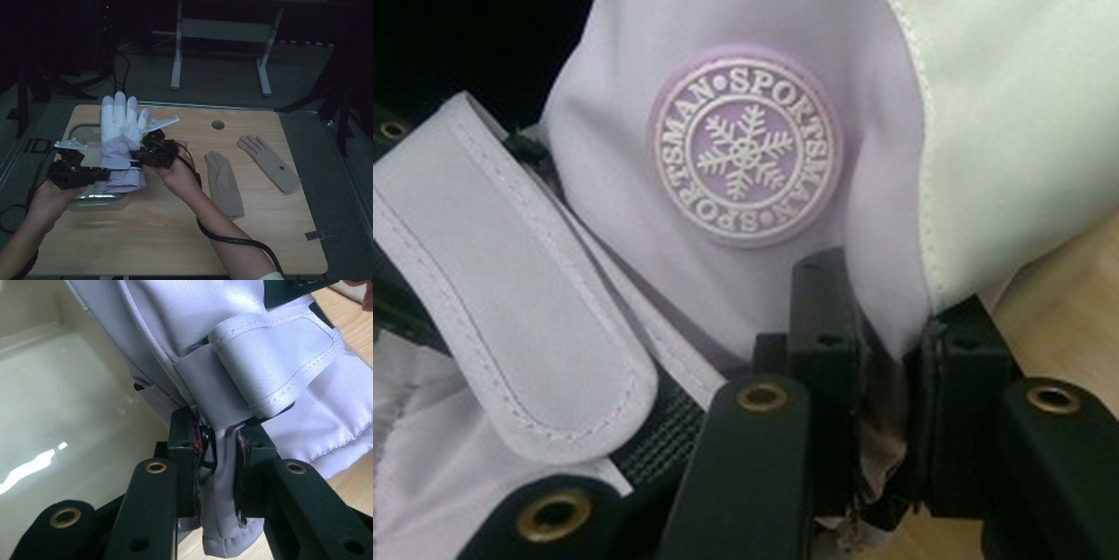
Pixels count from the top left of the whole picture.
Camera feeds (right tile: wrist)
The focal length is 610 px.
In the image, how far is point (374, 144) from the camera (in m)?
0.150

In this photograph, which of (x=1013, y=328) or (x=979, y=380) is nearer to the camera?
(x=979, y=380)

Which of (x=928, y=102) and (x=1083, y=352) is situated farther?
(x=1083, y=352)

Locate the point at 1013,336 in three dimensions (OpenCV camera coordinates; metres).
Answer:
(0.125, 0.026, 0.274)

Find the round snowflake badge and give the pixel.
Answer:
(743, 151)

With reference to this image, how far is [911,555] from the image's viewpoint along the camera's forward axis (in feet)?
0.772

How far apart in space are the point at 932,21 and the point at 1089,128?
0.080 feet

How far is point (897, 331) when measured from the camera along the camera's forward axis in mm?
83

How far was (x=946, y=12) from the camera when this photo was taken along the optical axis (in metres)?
0.076

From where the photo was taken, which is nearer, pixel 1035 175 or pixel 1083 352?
pixel 1035 175

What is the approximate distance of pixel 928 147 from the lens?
7.7 centimetres

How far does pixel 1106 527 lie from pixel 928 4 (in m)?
0.063

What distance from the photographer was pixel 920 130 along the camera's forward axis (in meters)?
0.077

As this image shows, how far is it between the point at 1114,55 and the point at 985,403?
0.046 m

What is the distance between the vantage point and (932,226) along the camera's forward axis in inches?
3.07

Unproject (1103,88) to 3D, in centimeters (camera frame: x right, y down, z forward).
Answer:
(4.5, -2.4, 7.2)

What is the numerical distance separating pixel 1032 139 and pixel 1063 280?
0.233 meters

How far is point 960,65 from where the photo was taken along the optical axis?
0.075 meters
